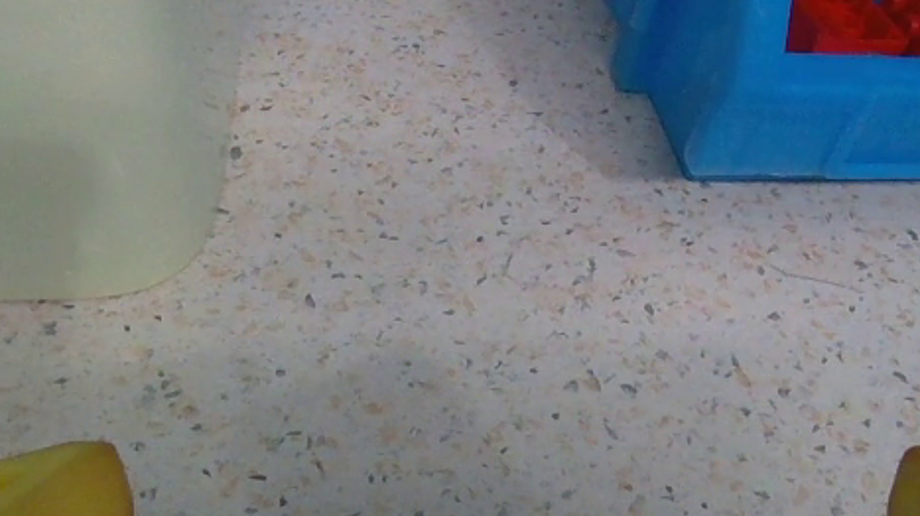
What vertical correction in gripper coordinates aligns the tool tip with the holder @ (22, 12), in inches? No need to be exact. up 2 in
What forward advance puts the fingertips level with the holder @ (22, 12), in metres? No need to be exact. 0.06 m
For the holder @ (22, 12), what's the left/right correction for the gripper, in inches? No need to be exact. left 3 in
